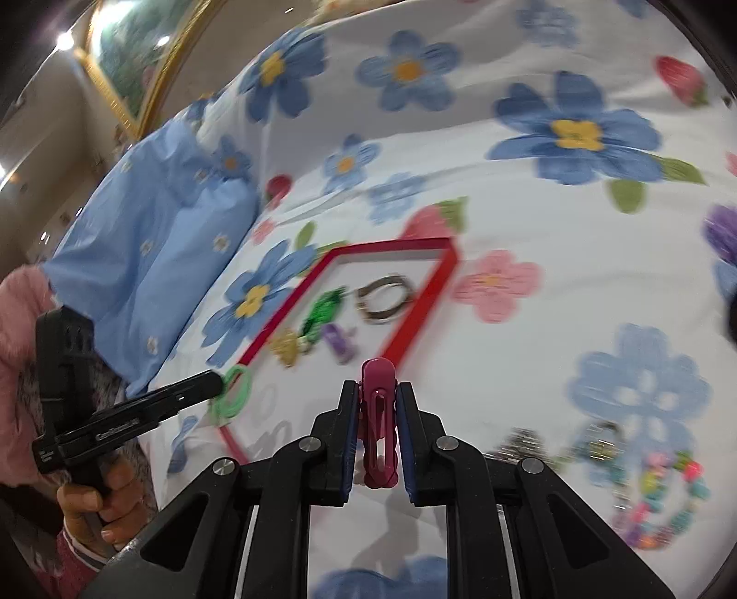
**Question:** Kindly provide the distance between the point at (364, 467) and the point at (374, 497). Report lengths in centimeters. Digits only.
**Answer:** 6.6

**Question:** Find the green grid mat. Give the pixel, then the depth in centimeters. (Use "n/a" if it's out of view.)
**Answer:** n/a

